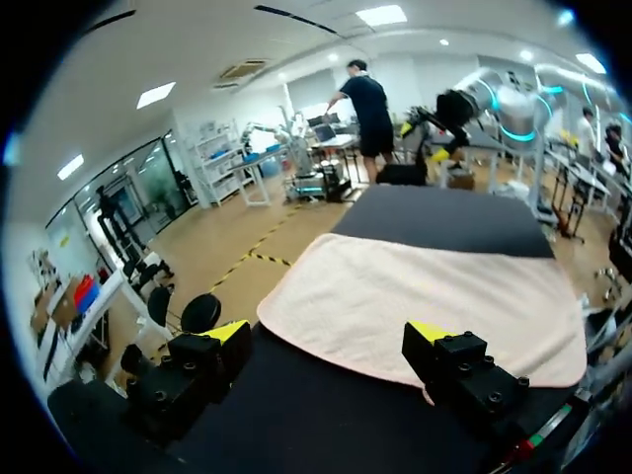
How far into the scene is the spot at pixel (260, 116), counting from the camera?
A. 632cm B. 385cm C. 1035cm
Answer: B. 385cm
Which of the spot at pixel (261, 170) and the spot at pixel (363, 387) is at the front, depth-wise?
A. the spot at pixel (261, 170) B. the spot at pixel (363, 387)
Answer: B. the spot at pixel (363, 387)
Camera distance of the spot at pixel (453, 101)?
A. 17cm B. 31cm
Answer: B. 31cm
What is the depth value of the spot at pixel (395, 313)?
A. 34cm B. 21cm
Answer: A. 34cm
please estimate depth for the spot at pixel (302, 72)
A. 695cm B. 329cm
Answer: B. 329cm
